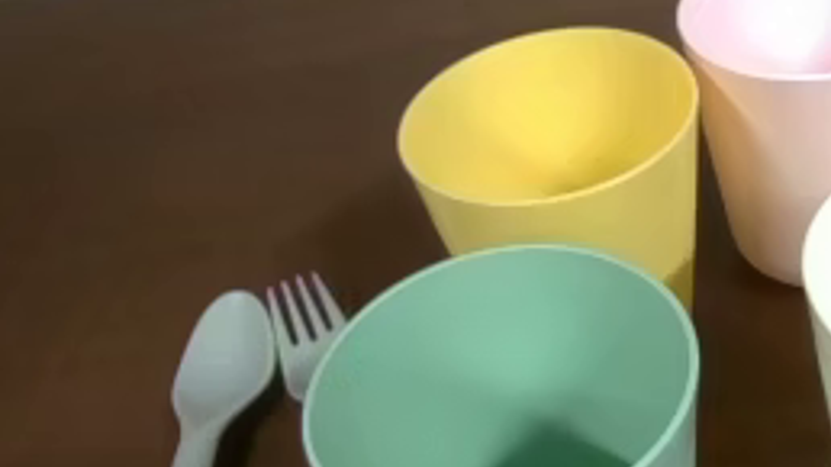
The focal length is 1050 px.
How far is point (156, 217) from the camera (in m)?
0.416
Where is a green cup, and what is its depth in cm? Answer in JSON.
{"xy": [497, 420], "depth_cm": 25.6}
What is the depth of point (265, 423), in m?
0.325
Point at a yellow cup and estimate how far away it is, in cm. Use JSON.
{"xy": [549, 127], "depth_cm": 30.0}
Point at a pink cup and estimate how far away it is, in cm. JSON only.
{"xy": [829, 11], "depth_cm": 31.0}
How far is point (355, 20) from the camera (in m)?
0.500
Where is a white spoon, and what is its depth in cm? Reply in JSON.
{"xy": [227, 365], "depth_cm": 33.1}
